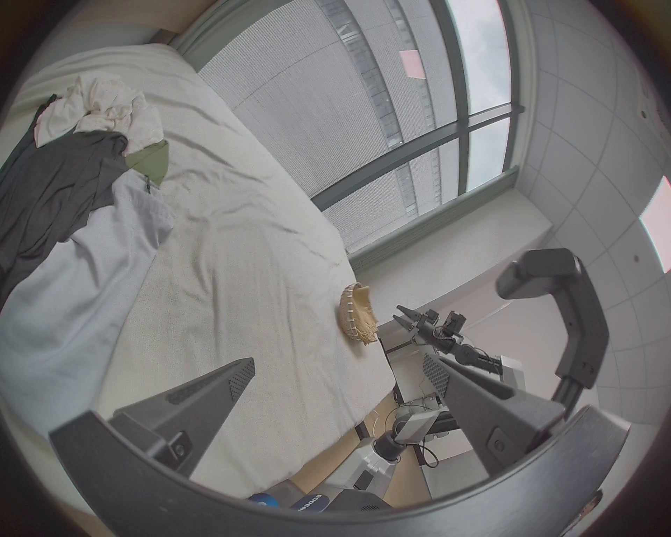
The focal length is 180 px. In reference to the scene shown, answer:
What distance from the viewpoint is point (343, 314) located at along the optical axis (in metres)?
0.730

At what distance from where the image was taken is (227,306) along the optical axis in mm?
316

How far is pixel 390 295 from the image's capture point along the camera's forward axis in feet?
6.989

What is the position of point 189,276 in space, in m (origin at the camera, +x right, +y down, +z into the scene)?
(-0.253, 0.011, 0.266)

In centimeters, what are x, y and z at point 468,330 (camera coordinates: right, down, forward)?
(188.3, 85.8, 211.8)

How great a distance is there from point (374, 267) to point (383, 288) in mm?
306

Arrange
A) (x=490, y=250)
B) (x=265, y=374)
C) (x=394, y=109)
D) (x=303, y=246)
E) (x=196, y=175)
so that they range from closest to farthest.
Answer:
(x=265, y=374), (x=196, y=175), (x=303, y=246), (x=394, y=109), (x=490, y=250)

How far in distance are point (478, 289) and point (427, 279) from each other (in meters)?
0.988

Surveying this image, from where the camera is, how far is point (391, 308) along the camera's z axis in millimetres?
2087

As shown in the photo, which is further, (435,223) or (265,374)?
(435,223)

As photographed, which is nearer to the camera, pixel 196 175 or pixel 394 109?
pixel 196 175

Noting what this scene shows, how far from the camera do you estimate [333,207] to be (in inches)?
63.99

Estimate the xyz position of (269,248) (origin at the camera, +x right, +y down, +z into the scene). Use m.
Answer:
(-0.203, -0.067, 0.544)

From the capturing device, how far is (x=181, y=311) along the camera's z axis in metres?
0.225

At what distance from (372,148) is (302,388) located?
1641mm

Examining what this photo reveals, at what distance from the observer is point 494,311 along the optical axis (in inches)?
78.81

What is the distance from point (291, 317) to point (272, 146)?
1209 millimetres

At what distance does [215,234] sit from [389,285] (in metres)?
2.061

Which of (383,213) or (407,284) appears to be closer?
(383,213)

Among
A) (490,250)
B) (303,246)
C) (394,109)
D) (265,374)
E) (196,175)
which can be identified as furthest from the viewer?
(490,250)

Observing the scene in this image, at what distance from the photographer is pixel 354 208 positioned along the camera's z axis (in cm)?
169.0

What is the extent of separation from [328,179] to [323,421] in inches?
62.90

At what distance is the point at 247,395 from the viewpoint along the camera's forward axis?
0.254 m
